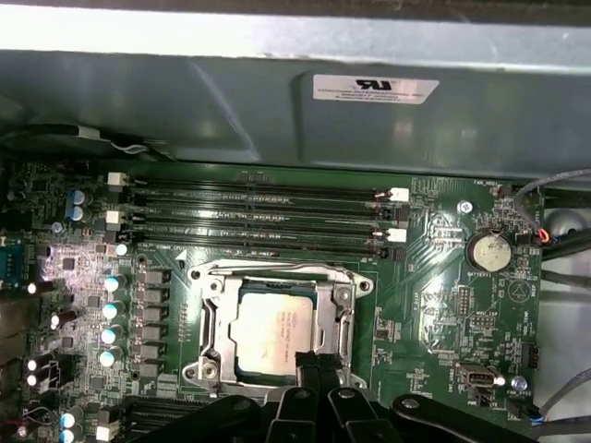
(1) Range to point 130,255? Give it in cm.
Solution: 20.7cm
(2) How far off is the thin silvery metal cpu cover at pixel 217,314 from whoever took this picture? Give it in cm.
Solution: 19.9cm
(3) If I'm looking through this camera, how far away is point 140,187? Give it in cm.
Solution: 20.2cm
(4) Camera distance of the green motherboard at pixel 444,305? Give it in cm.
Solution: 20.0cm
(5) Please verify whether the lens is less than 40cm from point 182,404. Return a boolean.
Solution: True
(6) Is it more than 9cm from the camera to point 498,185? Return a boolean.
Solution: True
